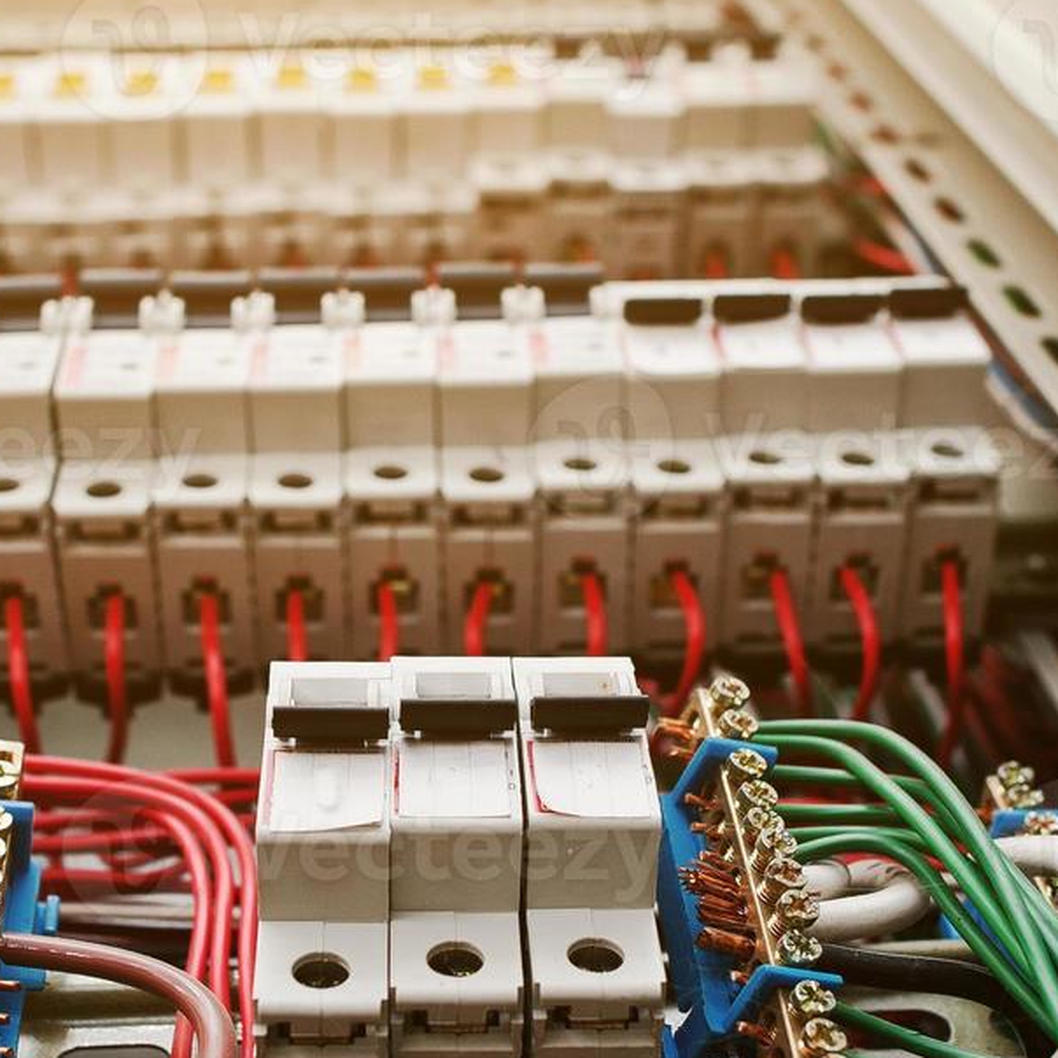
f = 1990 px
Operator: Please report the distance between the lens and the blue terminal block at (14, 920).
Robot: 29.2 cm.
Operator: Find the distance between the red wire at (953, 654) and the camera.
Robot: 36.0 cm.
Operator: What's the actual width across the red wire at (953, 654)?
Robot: 0.3 cm.
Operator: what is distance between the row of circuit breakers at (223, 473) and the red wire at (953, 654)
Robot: 13.6 cm.
